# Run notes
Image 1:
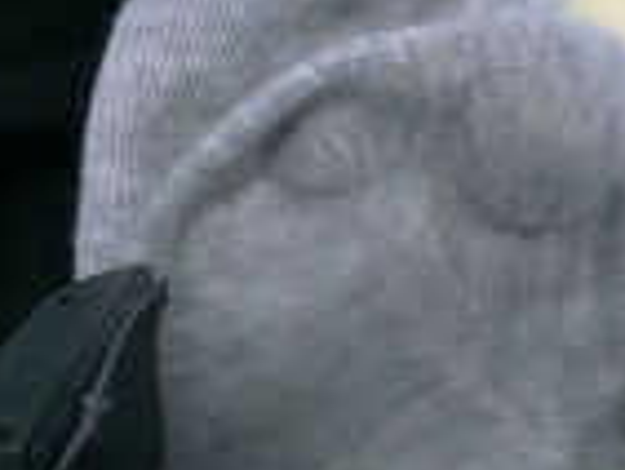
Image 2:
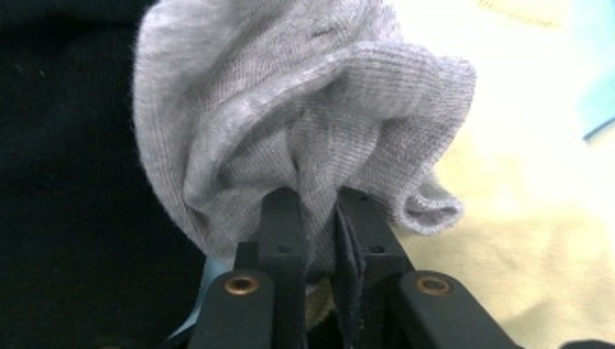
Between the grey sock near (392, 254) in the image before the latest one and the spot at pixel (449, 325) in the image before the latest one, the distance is 0.9 cm.
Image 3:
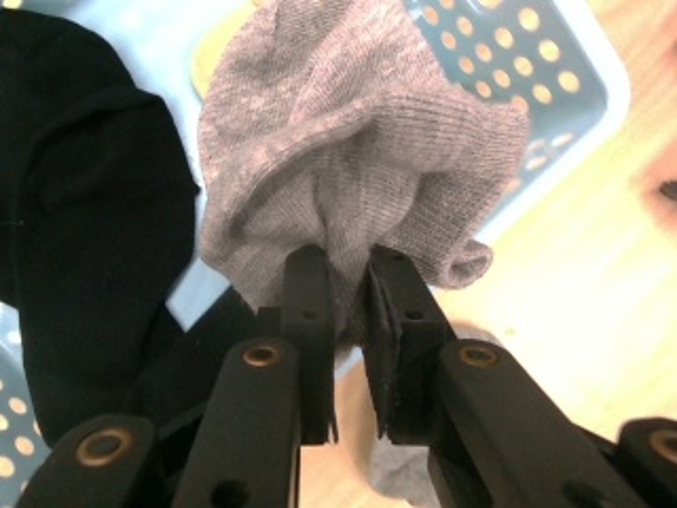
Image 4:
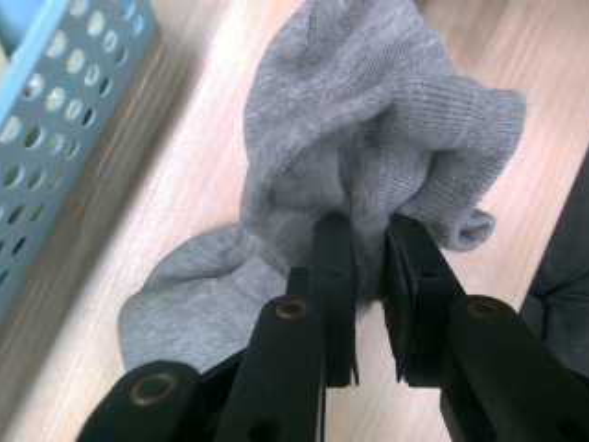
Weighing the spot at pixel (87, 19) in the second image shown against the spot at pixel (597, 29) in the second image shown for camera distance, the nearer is the spot at pixel (87, 19) in the second image shown.
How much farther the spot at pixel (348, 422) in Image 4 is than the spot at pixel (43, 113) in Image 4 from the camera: 7.7 cm.
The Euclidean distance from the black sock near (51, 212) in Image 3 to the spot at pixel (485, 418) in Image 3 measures 20.8 cm.
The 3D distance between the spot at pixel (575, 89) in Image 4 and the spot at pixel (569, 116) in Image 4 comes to 1.7 cm.
